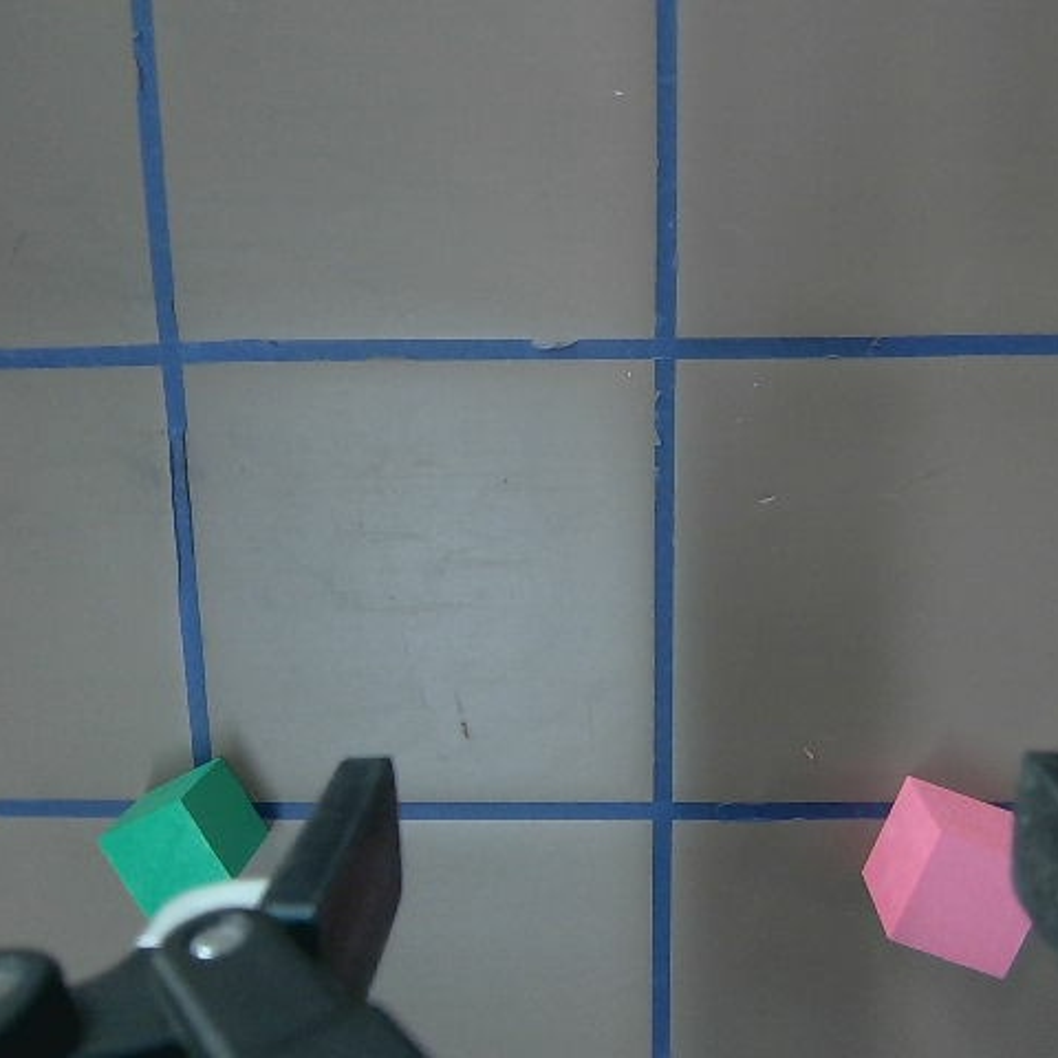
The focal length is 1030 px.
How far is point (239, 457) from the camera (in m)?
0.504
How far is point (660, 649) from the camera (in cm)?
52.0
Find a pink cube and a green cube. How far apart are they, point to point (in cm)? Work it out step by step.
Pink cube: pixel (951, 878), depth ~ 46.8 cm
Green cube: pixel (184, 832), depth ~ 48.0 cm
Offset across the image ~ 35.4 cm
Depth offset = 48.0 - 46.8 = 1.2 cm
Distance = sqrt(offset across the image**2 + depth offset**2) = sqrt(35.4**2 + 1.2**2) = 35.4 cm
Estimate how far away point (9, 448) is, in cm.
50.4
